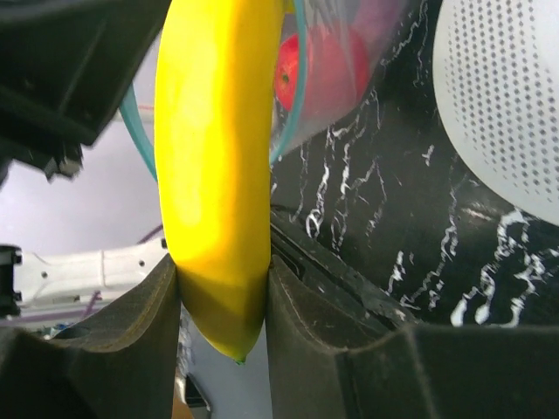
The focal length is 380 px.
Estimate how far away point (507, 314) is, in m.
0.253
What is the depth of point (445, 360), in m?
0.032
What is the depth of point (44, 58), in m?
0.170
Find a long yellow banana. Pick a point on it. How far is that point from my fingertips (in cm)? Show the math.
Where the fingertips would meet: pixel (224, 262), depth ≈ 14.9 cm
Long yellow banana: pixel (219, 43), depth ≈ 10.2 cm
Ahead = object depth − fingertip depth = 10.2 − 14.9 = -4.7 cm
Right of the fingertips ≈ -0.1 cm
Down from the fingertips ≈ -6.5 cm
Total distance = √(ahead² + right² + down²) = √((-4.7)² + (-0.1)² + (-6.5)²) = 8.0 cm
